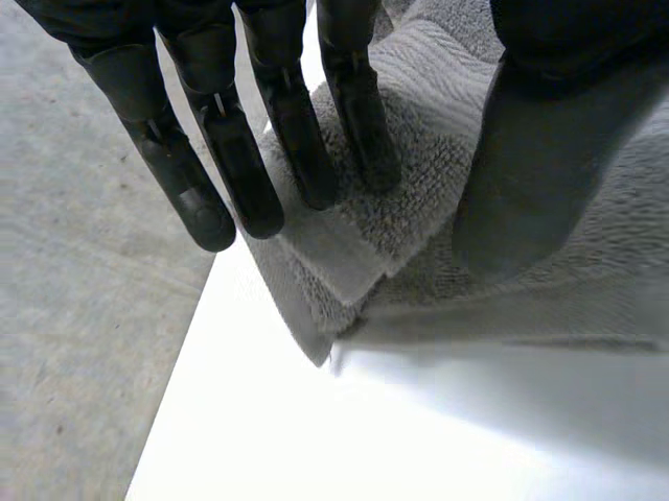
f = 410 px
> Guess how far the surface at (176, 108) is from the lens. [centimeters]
I'd estimate 62 centimetres.
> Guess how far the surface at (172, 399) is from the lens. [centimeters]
I'd estimate 51 centimetres.
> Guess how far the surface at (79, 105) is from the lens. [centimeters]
I'd estimate 54 centimetres.
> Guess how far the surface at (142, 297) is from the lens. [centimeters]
I'd estimate 55 centimetres.
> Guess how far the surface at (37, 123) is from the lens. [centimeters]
I'd estimate 51 centimetres.
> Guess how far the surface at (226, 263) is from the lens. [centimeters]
I'd estimate 56 centimetres.
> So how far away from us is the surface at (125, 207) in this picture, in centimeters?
Estimated at 55 centimetres.
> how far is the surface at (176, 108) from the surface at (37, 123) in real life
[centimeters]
18 centimetres
